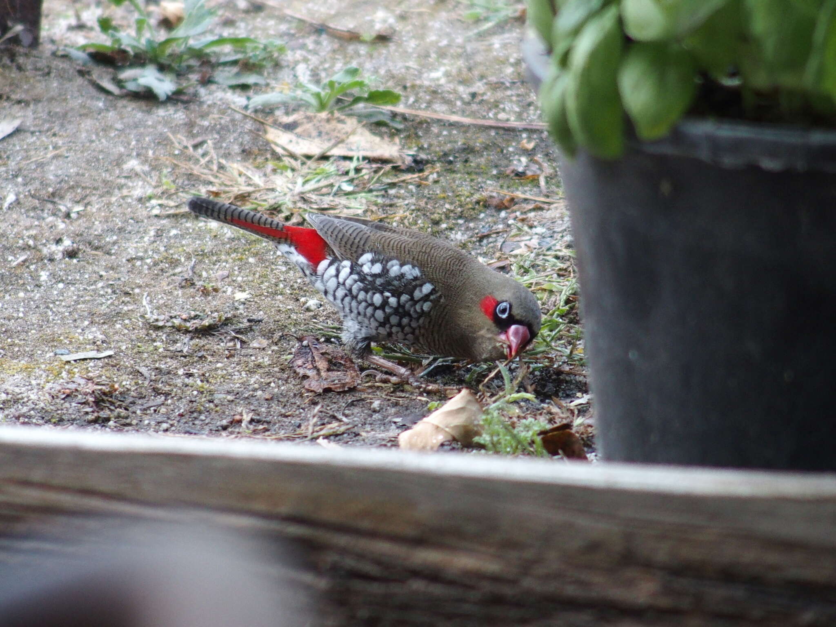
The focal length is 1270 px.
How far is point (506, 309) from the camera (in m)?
0.32
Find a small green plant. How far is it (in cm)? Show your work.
Pixel: (336, 96)
Edges: (252, 98), (399, 98)
Size in pixels = 399 - 252 = 147 px
Actual size ≈ 4.9 cm
Distance from the camera = focal length × actual size / size in pixels = 1270 × 4.9 / 147 = 42.3 cm
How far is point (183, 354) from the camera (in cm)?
32.2
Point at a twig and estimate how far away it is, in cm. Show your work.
Pixel: (465, 119)
Edges: (375, 106), (544, 128)
Size in pixels = √((544 - 375)² + (128 - 106)²) = 170 px
Actual size ≈ 5.8 cm
Distance from the camera = focal length × actual size / size in pixels = 1270 × 5.8 / 170 = 43.3 cm
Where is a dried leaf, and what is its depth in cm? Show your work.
Pixel: (329, 137)
Edges: (266, 127), (399, 149)
Size in pixels = √((399 - 266)² + (149 - 127)²) = 135 px
Actual size ≈ 4.5 cm
Distance from the camera = focal length × actual size / size in pixels = 1270 × 4.5 / 135 = 42.3 cm
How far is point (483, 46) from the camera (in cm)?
49.4
